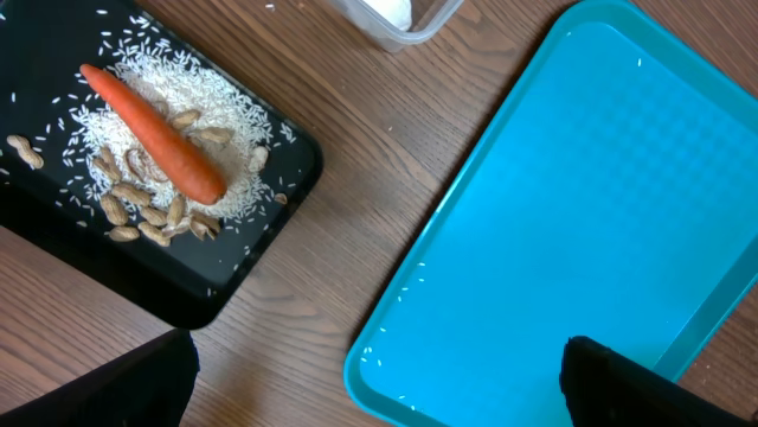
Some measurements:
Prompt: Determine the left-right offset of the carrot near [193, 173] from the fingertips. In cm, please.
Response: Left: 13.6 centimetres.

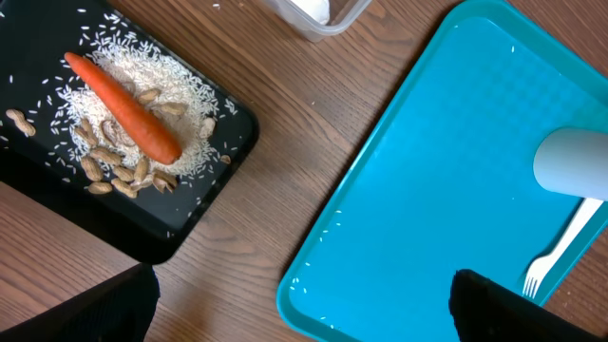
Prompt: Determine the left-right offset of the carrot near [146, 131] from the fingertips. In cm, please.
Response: Left: 14.3 centimetres.

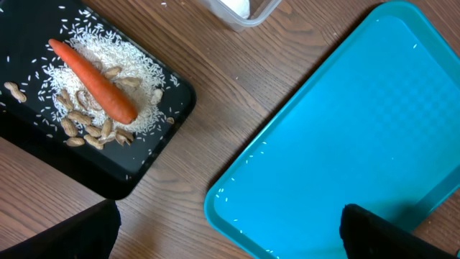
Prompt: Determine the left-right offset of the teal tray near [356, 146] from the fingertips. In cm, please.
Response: Right: 19.1 centimetres.

